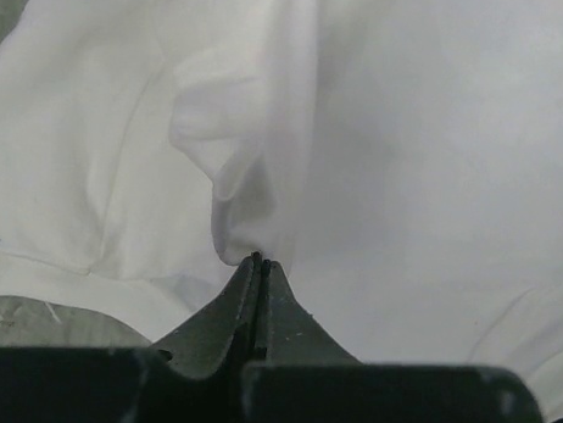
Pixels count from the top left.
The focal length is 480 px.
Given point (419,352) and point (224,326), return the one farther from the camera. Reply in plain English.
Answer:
In terms of distance to the camera, between point (419,352) and point (224,326) the larger belongs to point (419,352).
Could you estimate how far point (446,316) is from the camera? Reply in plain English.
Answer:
Point (446,316) sits 272 millimetres from the camera.
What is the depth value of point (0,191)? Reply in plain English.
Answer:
The depth of point (0,191) is 236 millimetres.
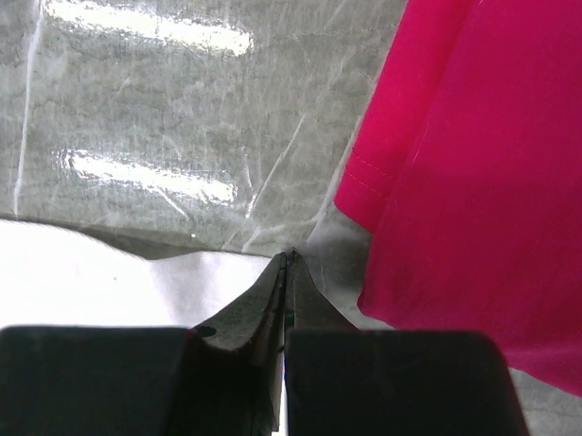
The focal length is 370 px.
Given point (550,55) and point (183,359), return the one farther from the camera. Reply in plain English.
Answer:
In terms of distance to the camera, between point (550,55) and point (183,359) the larger belongs to point (550,55).
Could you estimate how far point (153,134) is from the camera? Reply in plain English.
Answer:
Point (153,134) sits 137 millimetres from the camera.
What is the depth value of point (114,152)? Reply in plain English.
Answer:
The depth of point (114,152) is 143 millimetres.
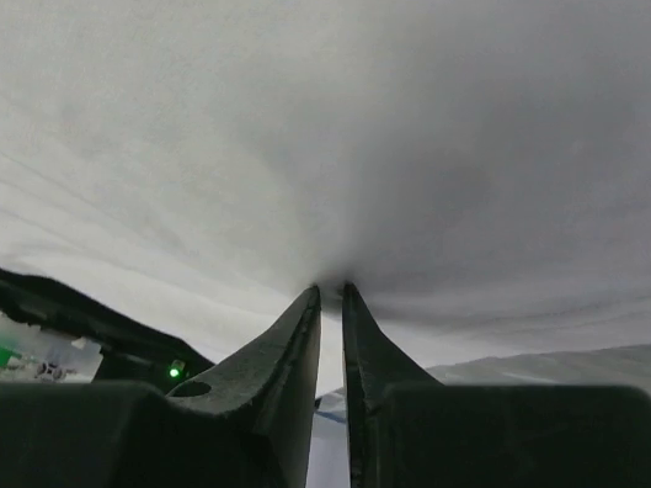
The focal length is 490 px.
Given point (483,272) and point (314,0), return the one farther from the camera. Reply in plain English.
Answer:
In terms of distance to the camera, between point (483,272) and point (314,0) the larger belongs to point (483,272).
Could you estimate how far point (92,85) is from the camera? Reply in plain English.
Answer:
Point (92,85) sits 100 millimetres from the camera.
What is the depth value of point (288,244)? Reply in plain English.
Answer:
The depth of point (288,244) is 140 millimetres.
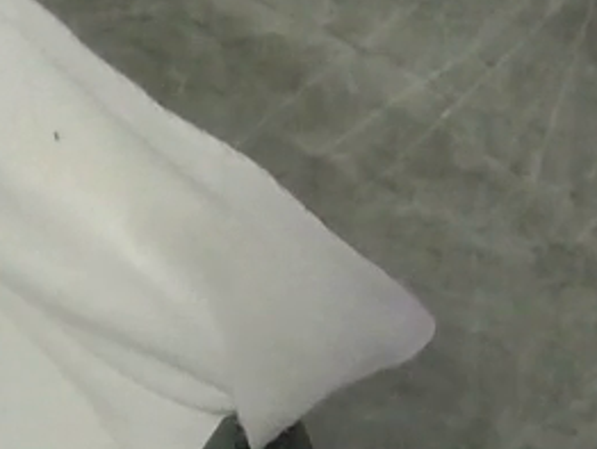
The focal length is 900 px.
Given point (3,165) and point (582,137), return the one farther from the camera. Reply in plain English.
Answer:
In terms of distance to the camera, between point (3,165) and point (582,137) the larger belongs to point (582,137).
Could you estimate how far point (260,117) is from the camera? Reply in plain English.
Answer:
Point (260,117) sits 235 millimetres from the camera.
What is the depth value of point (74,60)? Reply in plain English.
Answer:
The depth of point (74,60) is 193 millimetres.
